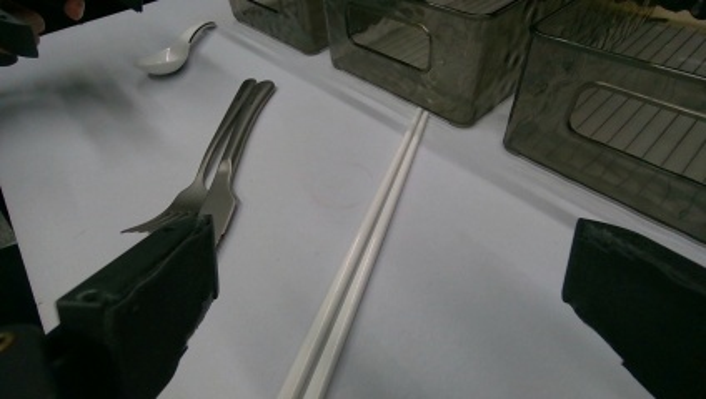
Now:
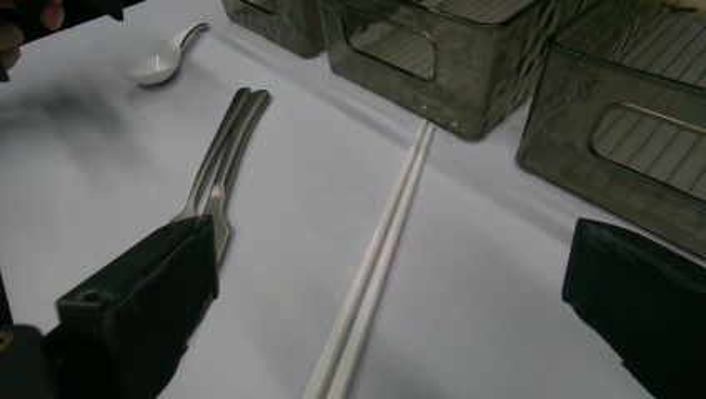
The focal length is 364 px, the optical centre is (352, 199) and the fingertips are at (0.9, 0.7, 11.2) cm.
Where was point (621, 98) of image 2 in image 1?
[597, 79]
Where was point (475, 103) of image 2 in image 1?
[466, 91]
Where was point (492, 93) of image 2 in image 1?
[481, 83]
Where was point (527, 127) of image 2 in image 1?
[512, 112]
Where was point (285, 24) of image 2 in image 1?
[290, 22]
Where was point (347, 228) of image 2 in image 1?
[346, 200]
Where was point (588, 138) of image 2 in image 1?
[566, 118]
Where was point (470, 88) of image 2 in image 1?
[461, 78]
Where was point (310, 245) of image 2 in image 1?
[311, 214]
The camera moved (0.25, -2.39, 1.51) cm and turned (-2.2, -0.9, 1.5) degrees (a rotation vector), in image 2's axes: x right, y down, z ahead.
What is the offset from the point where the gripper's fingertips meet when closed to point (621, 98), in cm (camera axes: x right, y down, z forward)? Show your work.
Same point in image 1: (597, 79)
Lens distortion: small
Without the rotation = (597, 79) rotated by (2.2, 0.9, -1.5) degrees = (605, 55)
Parallax in y = 55 − 98 = -43 px
Pixels from centre = 55 − 199 = -144 px
Depth = (focal length × move down − pixels from centre × move ahead) / parallax = (364 × (-2.39) − (-144) × 1.51) / (-43) = (-869.96 − (-217.44)) / (-43) = -652.52 / (-43) = 15.2 cm
Right of the camera ≈ 11.4 cm
Down from the camera ≈ -4.3 cm
From the fingertips = (right, down, depth) − fingertips = (11.4, -4.3, 15.2) − (0.9, 0.7, 11.2) = (10.5, -5.0, 4.0) cm
Between the fingers? no
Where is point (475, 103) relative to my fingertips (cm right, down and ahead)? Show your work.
Same point in image 1: (466, 91)
Lens distortion: small
Without the rotation = (466, 91) rotated by (2.2, 0.9, -1.5) degrees = (471, 72)
Parallax in y = 72 − 103 = -31 px
Pixels from centre = 72 − 199 = -127 px
Depth = (focal length × move down − pixels from centre × move ahead) / parallax = (364 × (-2.39) − (-127) × 1.51) / (-31) = (-869.96 − (-191.77)) / (-31) = -678.19 / (-31) = 21.9 cm
Right of the camera = (x − centre x) × depth / focal length = (475 − 352) × 21.9 / 364 = 7.4 cm
Down from the camera = (y − centre y) × depth / focal length = (103 − 199) × 21.9 / 364 = -5.8 cm
From the fingertips = (right, down, depth) − fingertips = (7.4, -5.8, 21.9) − (0.9, 0.7, 11.2) = (6.5, -6.5, 10.7) cm
Between the fingers? no
